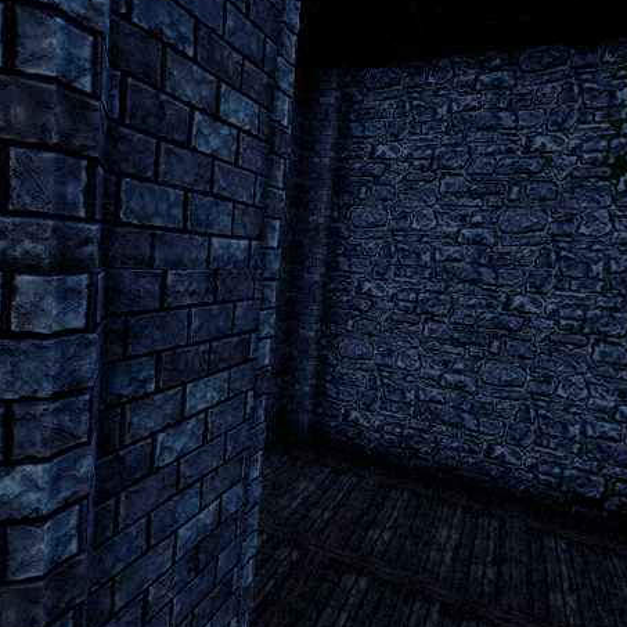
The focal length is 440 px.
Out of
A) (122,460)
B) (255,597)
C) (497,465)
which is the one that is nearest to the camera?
(122,460)

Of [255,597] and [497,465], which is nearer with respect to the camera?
[255,597]

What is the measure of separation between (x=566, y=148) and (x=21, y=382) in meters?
10.7

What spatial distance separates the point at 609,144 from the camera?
8914 mm

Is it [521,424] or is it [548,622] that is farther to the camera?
[521,424]

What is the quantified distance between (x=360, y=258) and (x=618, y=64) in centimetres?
663

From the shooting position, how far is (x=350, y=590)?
7129 mm

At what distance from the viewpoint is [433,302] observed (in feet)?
35.0

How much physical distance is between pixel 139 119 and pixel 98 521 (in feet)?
5.25

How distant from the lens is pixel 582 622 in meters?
6.93

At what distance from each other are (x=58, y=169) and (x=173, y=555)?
1926 millimetres

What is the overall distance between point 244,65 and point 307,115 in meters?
9.77

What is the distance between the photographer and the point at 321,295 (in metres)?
11.7

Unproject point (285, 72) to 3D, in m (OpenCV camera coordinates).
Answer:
(-0.17, -1.45, 2.58)

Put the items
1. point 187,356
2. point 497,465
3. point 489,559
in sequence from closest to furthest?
point 187,356 < point 489,559 < point 497,465

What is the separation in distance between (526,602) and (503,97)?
31.6 feet

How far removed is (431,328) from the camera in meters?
10.8

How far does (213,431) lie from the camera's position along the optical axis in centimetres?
245

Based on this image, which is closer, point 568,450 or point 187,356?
point 187,356

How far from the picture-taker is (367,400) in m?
11.6

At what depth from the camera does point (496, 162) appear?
9.81m

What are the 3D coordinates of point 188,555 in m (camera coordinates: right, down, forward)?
(-0.66, 1.27, 2.41)

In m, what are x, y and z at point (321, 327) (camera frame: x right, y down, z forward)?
(0.22, 0.33, 11.94)
